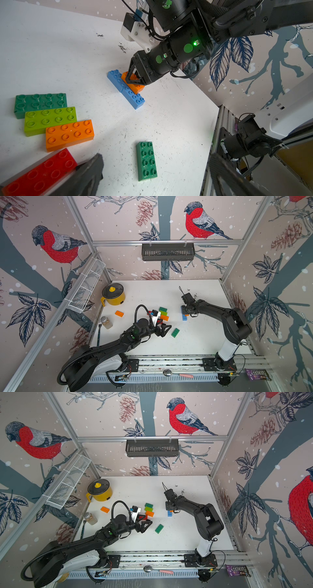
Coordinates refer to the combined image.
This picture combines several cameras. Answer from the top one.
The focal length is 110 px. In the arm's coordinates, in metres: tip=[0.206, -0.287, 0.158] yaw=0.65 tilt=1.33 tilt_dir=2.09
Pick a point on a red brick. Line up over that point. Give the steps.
Red brick: pixel (38, 175)
Going straight down, the gripper lands at: (112, 189)
Offset right in the image ≈ -0.100 m
Offset up in the image ≈ 0.002 m
Image right, in the arm's axes = (cos(yaw), sin(yaw)) = (cos(0.65), sin(0.65)) = (0.796, 0.605)
Image up, in the arm's axes = (-sin(yaw), cos(yaw)) = (-0.605, 0.796)
Move = offset right × image right + offset up × image up = -0.100 × (0.796, 0.605) + 0.002 × (-0.605, 0.796) = (-0.081, -0.059) m
New position = tip + move = (0.206, -0.287) + (-0.081, -0.059) = (0.125, -0.346) m
Length of the move = √((-0.081)² + (-0.059)²) = 0.100 m
Lined up already (within 0.02 m)? 0.100 ≥ 0.02, so no
